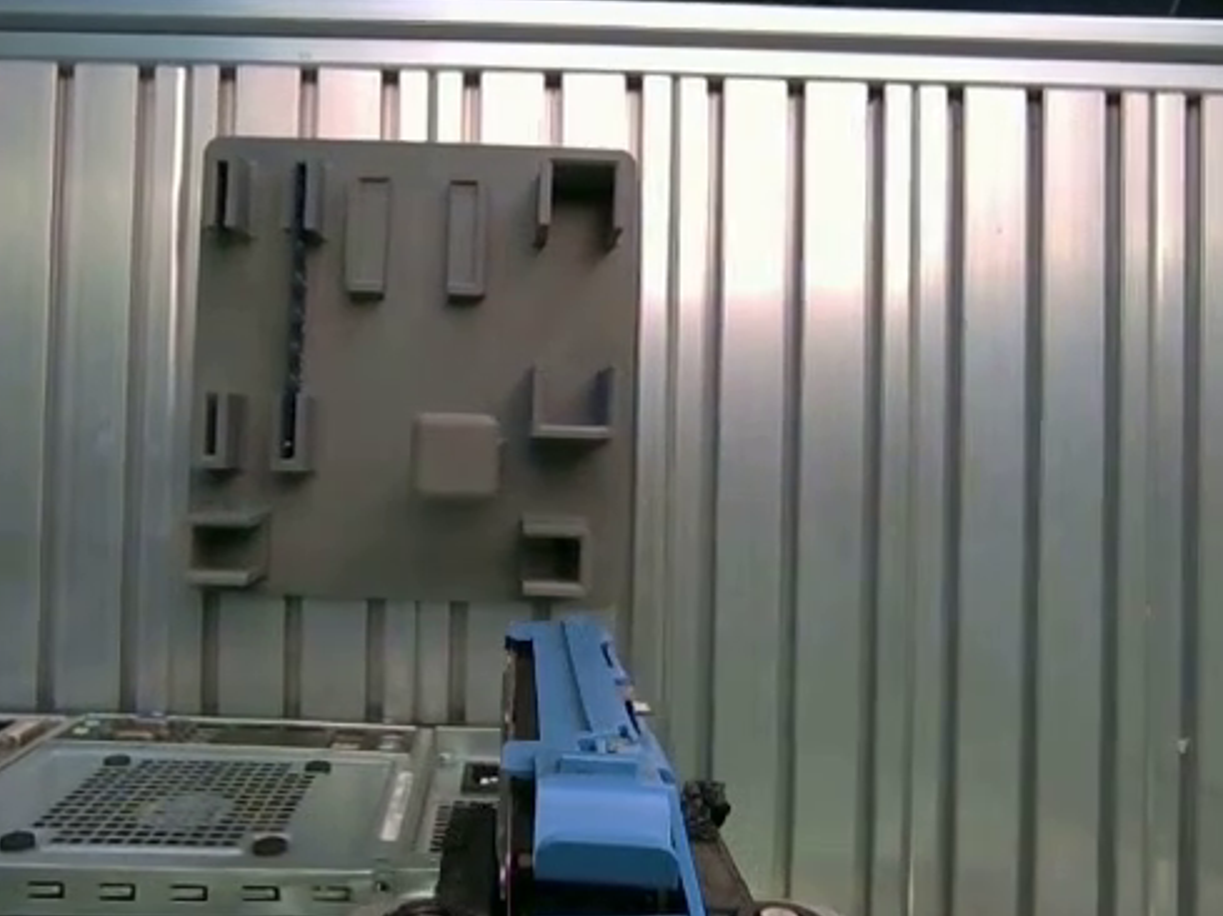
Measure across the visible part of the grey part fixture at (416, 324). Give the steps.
Real size: about 21.4 cm
Edge pixels: (407, 600), (422, 147)
Size in pixels = sqrt((422 - 407)^2 + (600 - 147)^2) = 453 px
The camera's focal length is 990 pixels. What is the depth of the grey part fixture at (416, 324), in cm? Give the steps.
Depth = focal length * real size / size in pixels = 990 * 21.4 / 453 = 46.8 cm
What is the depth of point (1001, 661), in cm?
47.8
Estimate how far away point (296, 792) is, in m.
0.370
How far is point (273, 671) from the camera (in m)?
0.471
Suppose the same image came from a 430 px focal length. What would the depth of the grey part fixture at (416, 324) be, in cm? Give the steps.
Depth = focal length * real size / size in pixels = 430 * 21.4 / 453 = 20.3 cm
